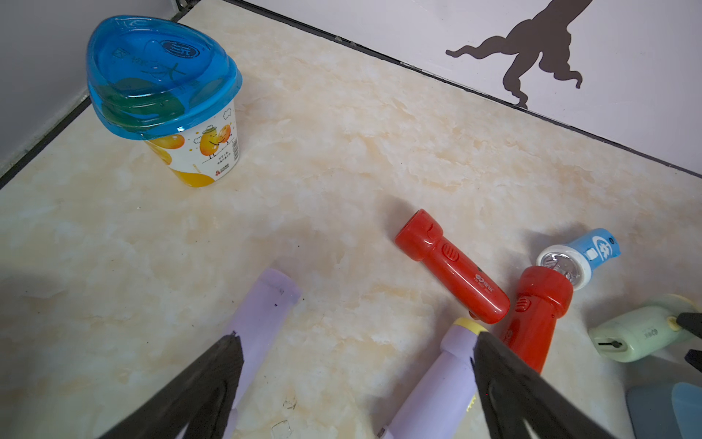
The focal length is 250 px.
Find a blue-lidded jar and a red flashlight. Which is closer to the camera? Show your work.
Blue-lidded jar: at (164, 78), depth ≈ 17.0 cm
Red flashlight: at (420, 240), depth ≈ 23.7 cm
Depths: 17.0 < 23.7
Closer to the camera: blue-lidded jar
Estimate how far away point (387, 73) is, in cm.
40.7
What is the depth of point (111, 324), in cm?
19.0
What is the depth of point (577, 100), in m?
0.46
